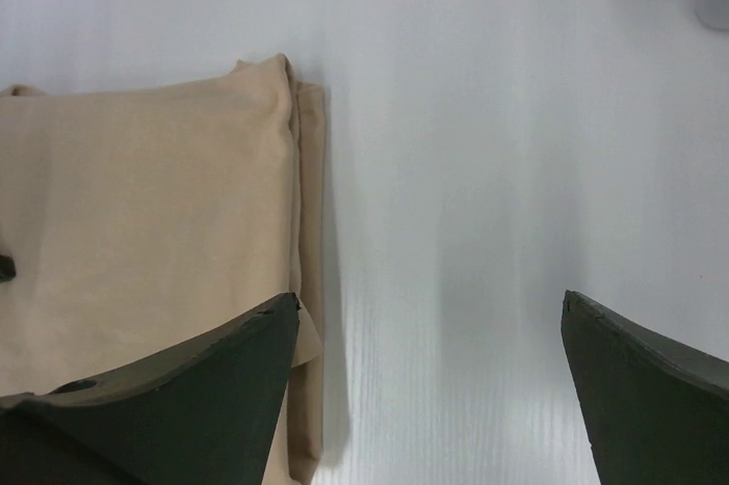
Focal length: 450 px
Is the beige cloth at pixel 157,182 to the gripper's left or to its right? Left, no doubt.
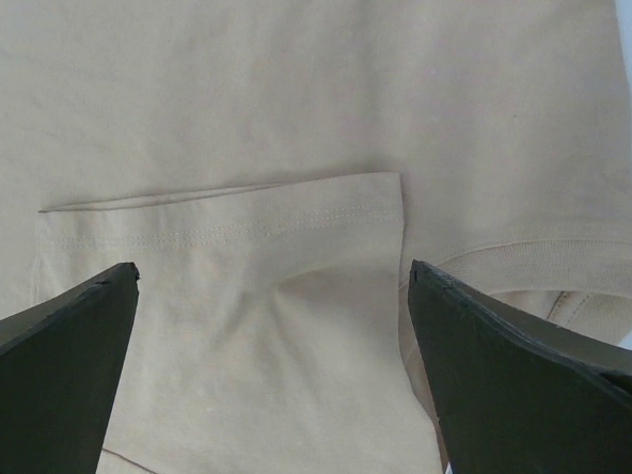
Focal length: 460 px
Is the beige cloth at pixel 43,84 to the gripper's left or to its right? Left, no doubt.
